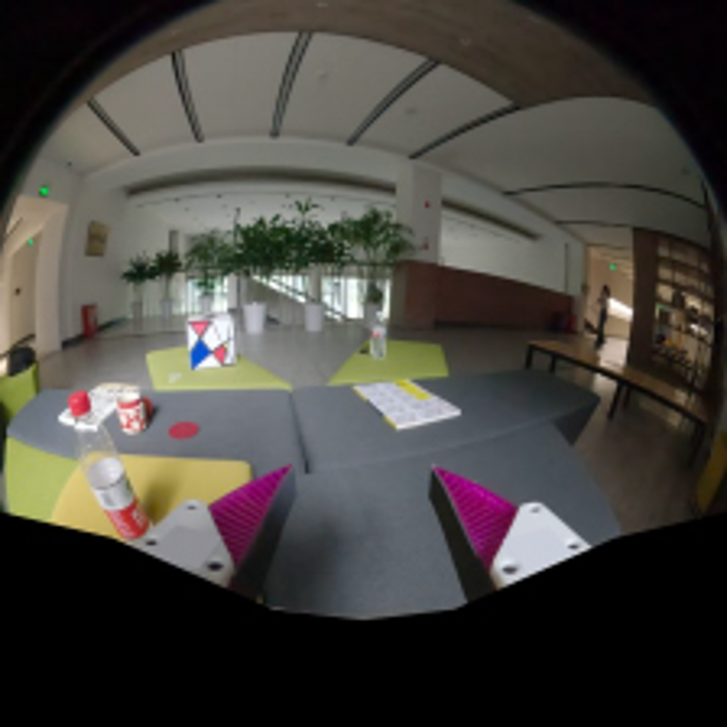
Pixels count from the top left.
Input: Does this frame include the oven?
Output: No
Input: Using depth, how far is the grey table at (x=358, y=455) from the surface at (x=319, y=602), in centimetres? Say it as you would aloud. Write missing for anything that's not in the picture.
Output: Thirty-eight centimetres
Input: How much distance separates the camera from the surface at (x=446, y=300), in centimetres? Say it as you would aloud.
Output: Five hundred twenty-seven centimetres
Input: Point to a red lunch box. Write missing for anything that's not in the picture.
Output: missing
